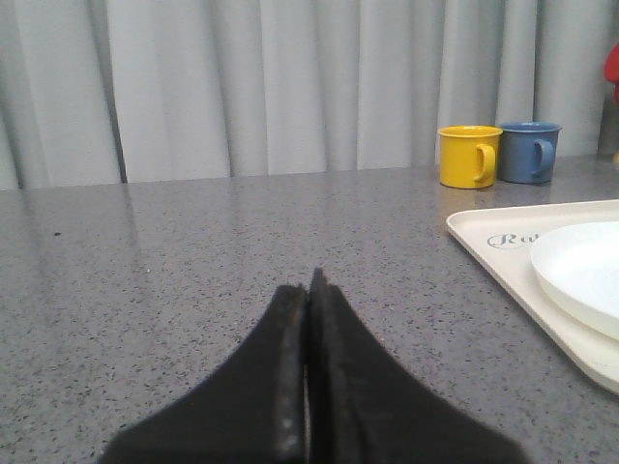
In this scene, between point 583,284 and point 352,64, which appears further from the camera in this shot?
point 352,64

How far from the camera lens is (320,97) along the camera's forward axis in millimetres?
688

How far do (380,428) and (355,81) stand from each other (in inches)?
26.15

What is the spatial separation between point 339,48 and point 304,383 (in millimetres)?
646

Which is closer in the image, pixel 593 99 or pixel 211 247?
pixel 211 247

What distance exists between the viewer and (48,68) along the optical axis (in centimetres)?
64.2

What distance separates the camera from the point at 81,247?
1.547 feet

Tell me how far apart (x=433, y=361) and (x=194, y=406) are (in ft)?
0.749

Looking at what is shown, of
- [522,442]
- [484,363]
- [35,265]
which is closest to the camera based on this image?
[522,442]

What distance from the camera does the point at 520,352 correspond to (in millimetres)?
272

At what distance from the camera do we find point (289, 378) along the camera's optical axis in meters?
0.076

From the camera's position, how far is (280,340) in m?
0.090

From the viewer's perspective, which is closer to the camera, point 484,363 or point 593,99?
point 484,363

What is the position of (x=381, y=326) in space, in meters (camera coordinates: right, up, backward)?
(0.046, -0.074, -0.306)

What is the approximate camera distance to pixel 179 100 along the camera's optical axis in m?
0.669

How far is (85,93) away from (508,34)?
59.8 cm

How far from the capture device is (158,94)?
664 millimetres

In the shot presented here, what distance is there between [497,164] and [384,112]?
176 mm

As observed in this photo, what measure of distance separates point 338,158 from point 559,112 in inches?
13.19

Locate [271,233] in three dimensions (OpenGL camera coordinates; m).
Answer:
(-0.040, -0.023, -0.482)

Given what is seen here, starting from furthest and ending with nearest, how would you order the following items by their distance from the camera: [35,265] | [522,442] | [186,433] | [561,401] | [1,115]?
1. [1,115]
2. [35,265]
3. [561,401]
4. [522,442]
5. [186,433]

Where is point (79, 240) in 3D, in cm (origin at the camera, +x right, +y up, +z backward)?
(-23.8, -3.1, -49.3)

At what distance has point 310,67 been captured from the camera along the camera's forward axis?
67.0cm
